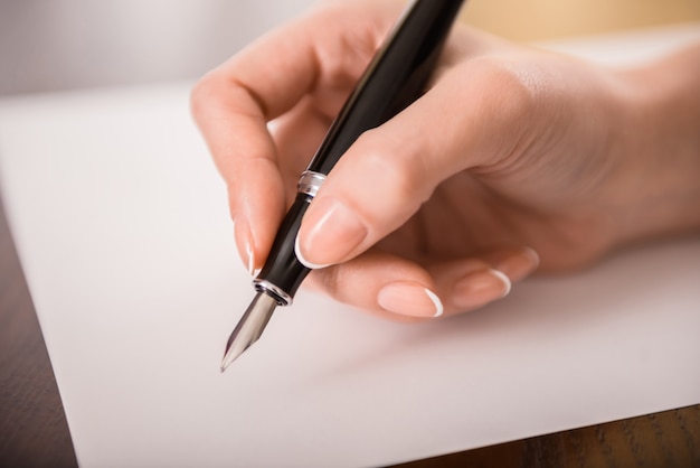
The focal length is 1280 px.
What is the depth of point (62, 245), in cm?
34.1
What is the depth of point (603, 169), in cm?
34.2
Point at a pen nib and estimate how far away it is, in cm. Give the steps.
Location: (248, 327)
Opposite edges: (221, 371), (270, 296)
Size in pixels = sqrt((270 - 221)^2 + (371 - 296)^2) = 90 px
Physical size: about 2.0 cm
Depth = focal length * physical size / size in pixels = 1280 * 2.0 / 90 = 28.4 cm
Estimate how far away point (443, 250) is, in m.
0.353
